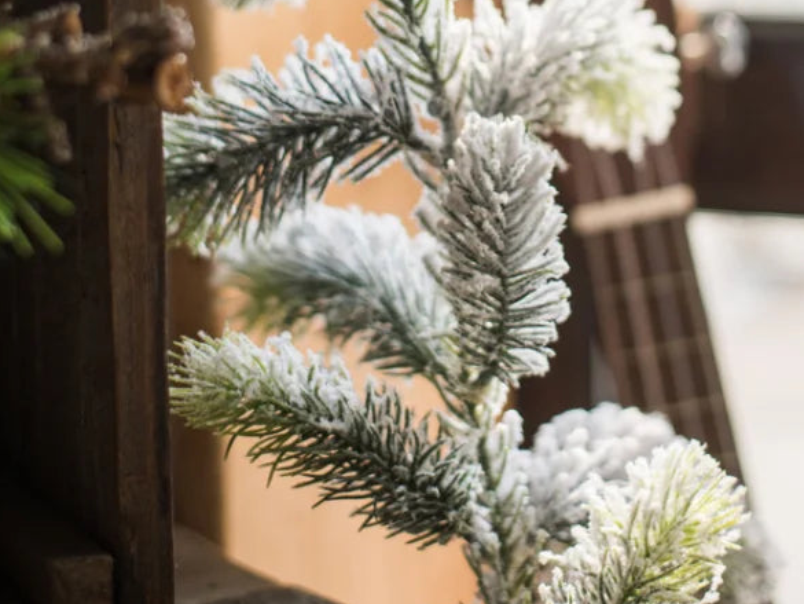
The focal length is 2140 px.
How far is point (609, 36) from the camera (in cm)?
36.5
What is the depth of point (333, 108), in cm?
34.7
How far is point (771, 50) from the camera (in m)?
0.783
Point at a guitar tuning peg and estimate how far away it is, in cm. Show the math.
Position in the image: (716, 47)
Opposite edges: (682, 59), (746, 36)
Size in pixels = sqrt((746 - 682)**2 + (59 - 36)**2) = 68 px
Actual size ~ 2.3 cm
Depth = focal length * actual size / size in pixels = 2140 * 2.3 / 68 = 72.4 cm
